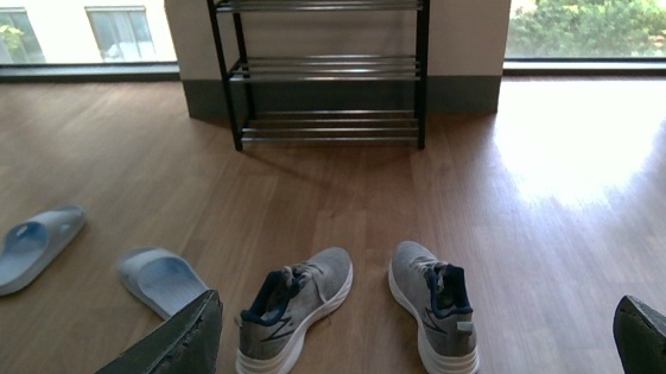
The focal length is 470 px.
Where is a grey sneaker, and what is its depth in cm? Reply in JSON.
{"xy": [299, 293], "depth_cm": 72.5}
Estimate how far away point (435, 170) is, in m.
1.174
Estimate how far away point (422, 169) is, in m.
1.181
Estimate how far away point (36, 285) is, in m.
0.839
